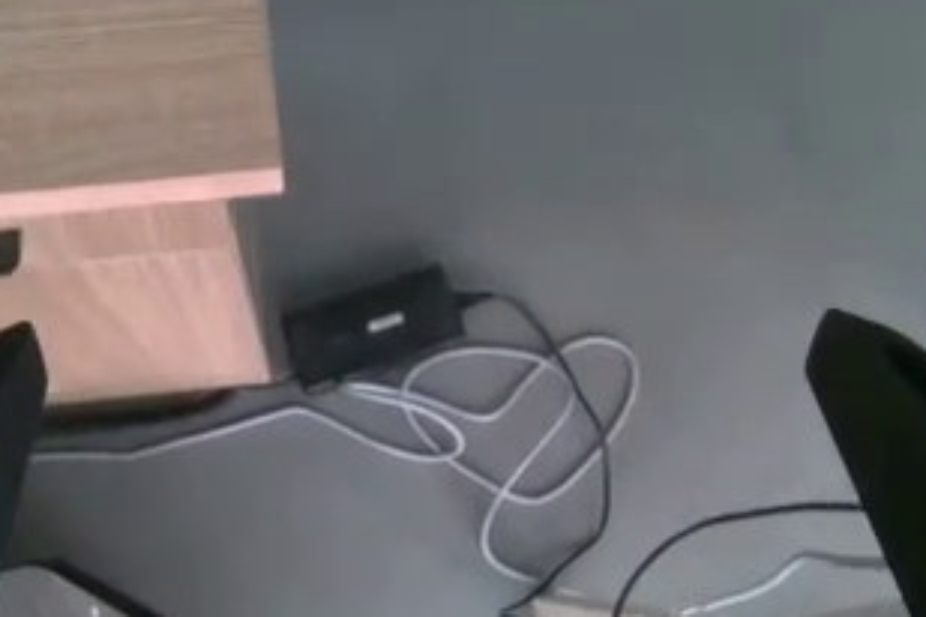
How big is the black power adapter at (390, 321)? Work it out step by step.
Real size ~ 22.2 cm
Edges: (288, 356), (459, 299)
Apparent size = sqrt((459 - 288)**2 + (356 - 299)**2) = 180 px
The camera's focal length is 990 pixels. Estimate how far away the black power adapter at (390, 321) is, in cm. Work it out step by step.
Distance from the camera = focal length * real size / apparent size = 990 * 22.2 / 180 = 122.1 cm
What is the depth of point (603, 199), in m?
1.31
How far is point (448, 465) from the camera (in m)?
1.23
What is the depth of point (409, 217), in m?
1.29
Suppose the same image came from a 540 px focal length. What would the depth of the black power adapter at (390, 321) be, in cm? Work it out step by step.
Distance from the camera = focal length * real size / apparent size = 540 * 22.2 / 180 = 66.6 cm
